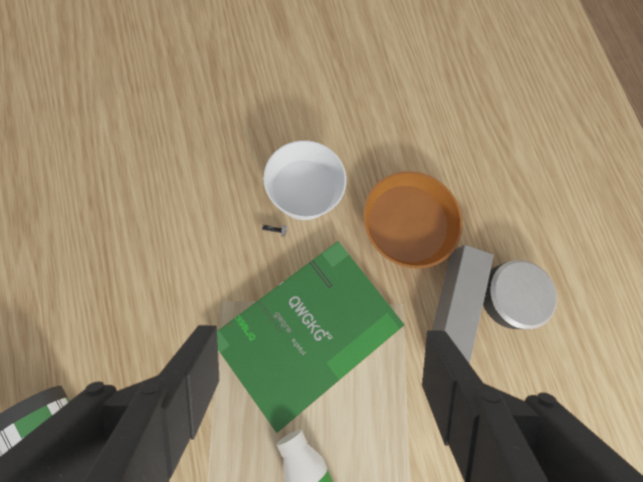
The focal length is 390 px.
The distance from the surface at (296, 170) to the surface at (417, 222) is 6.8 in.
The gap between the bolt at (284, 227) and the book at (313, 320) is 1.8 in.
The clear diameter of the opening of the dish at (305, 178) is 3.8 in.
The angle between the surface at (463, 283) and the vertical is 90 degrees.
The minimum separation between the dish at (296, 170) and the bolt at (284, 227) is 0.5 in.
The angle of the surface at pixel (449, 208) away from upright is 24 degrees.
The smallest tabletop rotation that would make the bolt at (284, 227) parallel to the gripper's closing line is 8 degrees.
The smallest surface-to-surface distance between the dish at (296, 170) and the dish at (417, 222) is 1.3 in.
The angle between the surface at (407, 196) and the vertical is 90 degrees.
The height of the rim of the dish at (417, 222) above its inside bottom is 0.8 in.
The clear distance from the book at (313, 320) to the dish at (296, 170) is 1.5 in.
